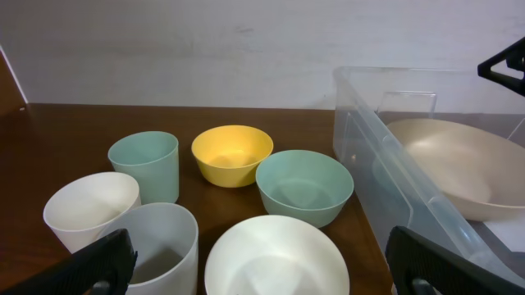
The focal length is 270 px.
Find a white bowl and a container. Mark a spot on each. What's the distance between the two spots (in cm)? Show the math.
White bowl: pixel (274, 257), depth ≈ 27.4 cm
Container: pixel (305, 183), depth ≈ 38.8 cm
Difference across the image ≈ 8.0 cm
Depth difference = 38.8 - 27.4 = 11.4 cm
Total distance = √(difference across the image² + depth difference²) = √(8.0² + 11.4²) = 13.9 cm
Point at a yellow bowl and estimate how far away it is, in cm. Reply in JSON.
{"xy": [232, 147], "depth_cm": 44.7}
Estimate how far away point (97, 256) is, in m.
0.075
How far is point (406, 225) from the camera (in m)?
0.232
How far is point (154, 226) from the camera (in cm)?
24.8
